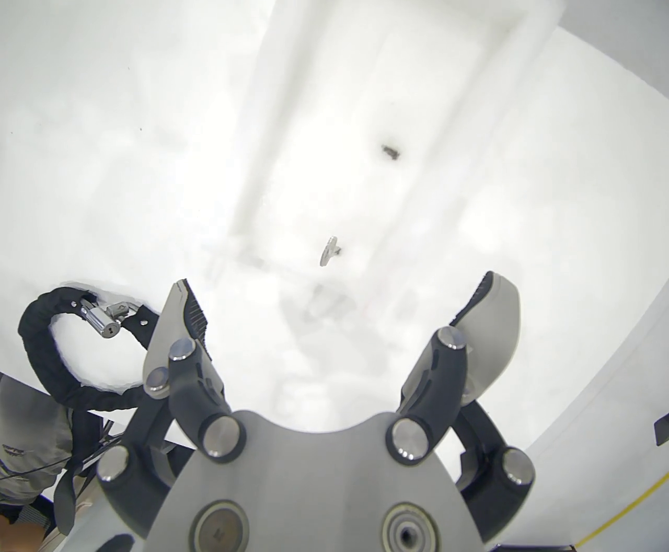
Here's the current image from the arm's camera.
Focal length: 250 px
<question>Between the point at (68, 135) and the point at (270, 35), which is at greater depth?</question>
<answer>point at (68, 135)</answer>
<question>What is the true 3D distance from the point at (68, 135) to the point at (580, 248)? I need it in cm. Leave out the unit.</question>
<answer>50.5</answer>
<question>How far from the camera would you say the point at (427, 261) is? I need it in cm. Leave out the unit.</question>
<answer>23.9</answer>
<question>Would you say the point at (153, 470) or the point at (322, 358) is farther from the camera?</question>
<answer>point at (322, 358)</answer>
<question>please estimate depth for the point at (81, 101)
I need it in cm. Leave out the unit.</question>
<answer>21.0</answer>
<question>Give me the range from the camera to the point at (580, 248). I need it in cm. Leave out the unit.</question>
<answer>22.2</answer>
